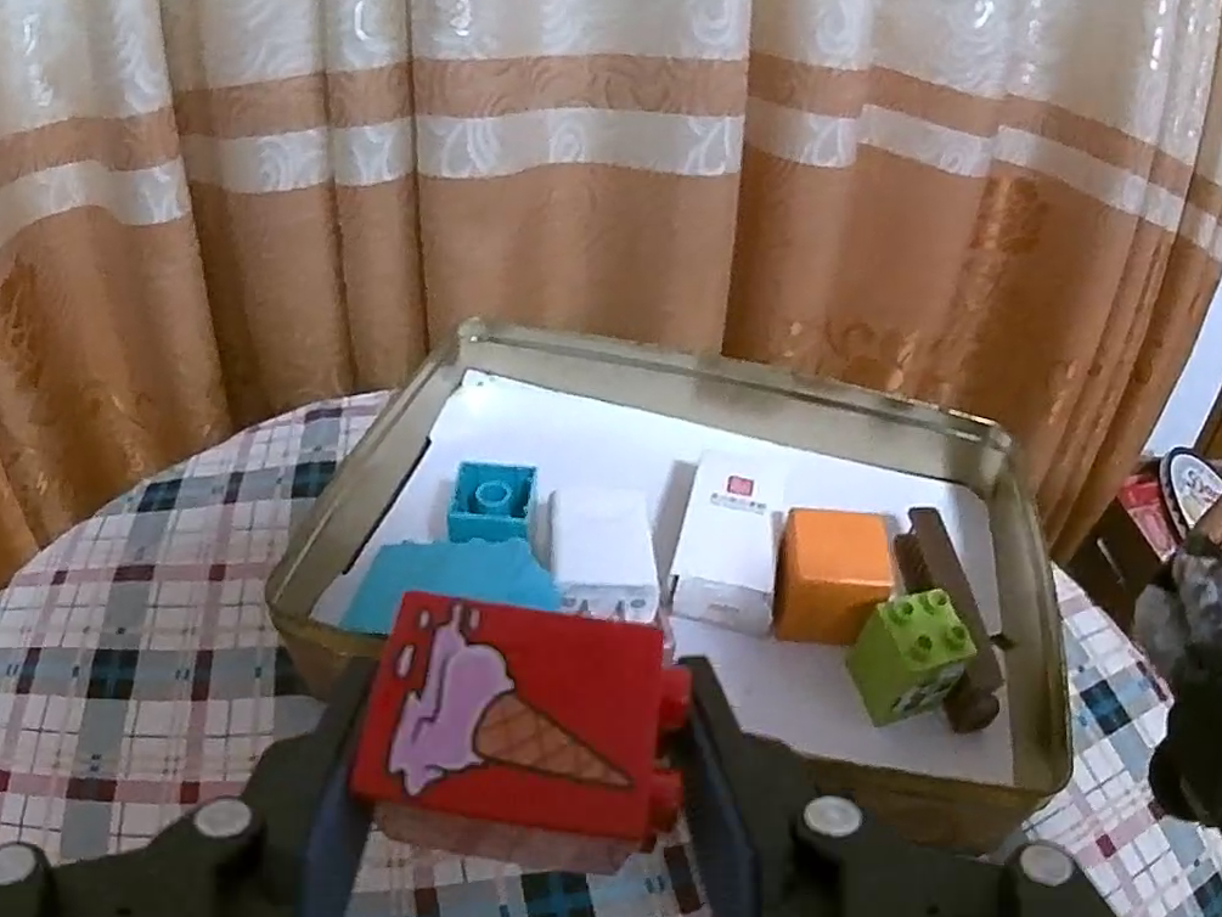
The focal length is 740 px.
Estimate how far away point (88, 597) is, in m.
0.294
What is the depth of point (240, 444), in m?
0.379
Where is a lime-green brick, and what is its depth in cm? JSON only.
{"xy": [914, 647], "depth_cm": 22.8}
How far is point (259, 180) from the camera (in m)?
0.380
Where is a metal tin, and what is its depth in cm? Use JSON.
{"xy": [760, 400], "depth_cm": 35.5}
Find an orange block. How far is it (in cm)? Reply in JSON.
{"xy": [834, 566], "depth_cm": 26.0}
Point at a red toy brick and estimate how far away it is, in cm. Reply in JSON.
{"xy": [517, 724], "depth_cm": 9.3}
